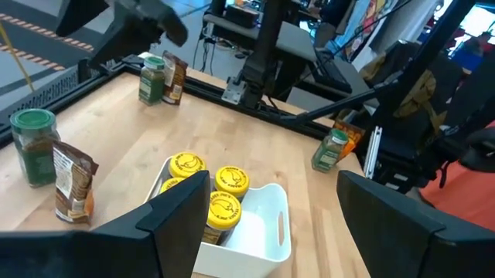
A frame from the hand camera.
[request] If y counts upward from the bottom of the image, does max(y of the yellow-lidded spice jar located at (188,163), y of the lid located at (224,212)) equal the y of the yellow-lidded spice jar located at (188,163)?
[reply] yes
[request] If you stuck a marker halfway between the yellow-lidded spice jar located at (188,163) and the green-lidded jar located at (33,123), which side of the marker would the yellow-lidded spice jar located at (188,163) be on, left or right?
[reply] right
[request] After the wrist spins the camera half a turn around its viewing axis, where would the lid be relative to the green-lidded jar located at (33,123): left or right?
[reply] left
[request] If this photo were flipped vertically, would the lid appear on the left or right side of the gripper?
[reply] left
